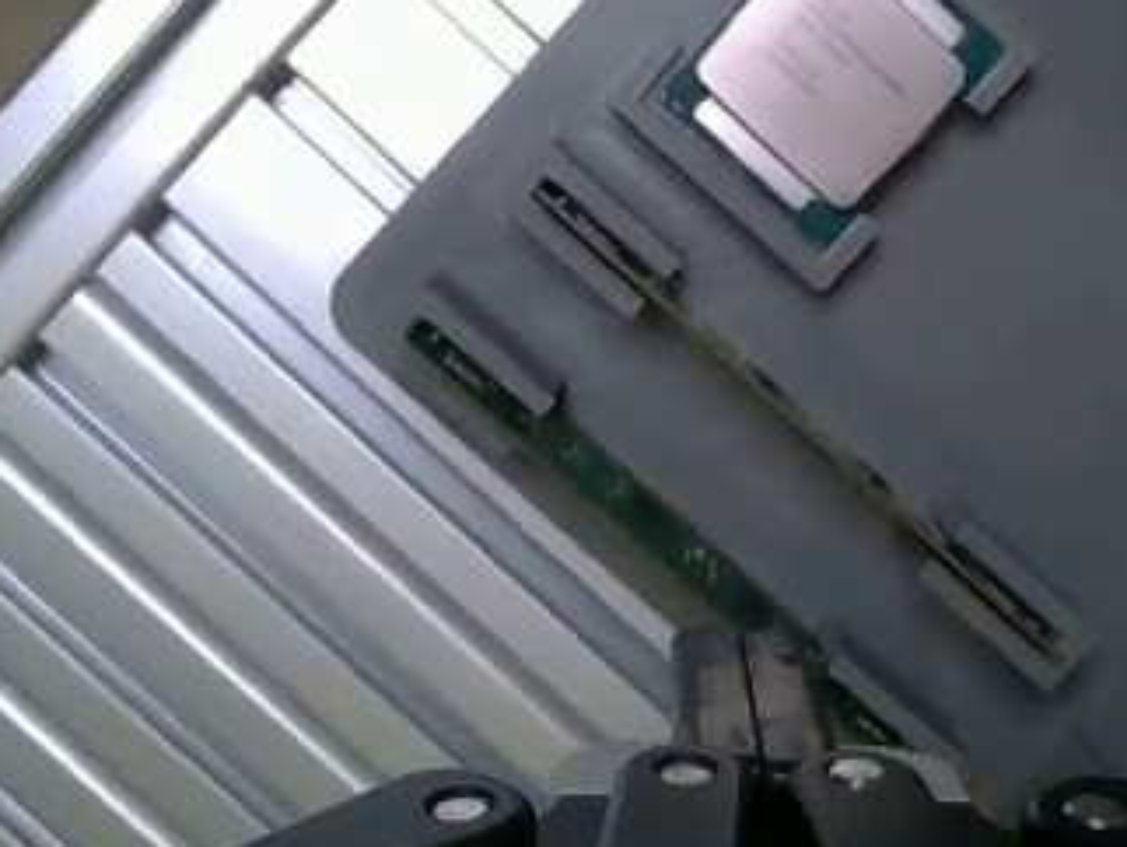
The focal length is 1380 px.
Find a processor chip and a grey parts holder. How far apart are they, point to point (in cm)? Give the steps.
Processor chip: pixel (824, 68), depth: about 26.8 cm
Grey parts holder: pixel (1002, 355), depth: about 28.7 cm
Difference across the image: about 6.9 cm
Depth difference = 28.7 - 26.8 = 1.9 cm
Straight-line distance = sqrt(difference across the image^2 + depth difference^2) = sqrt(6.9^2 + 1.9^2) = 7.2 cm
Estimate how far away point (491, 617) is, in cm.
30.0
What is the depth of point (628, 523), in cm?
26.7
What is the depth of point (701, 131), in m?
0.272
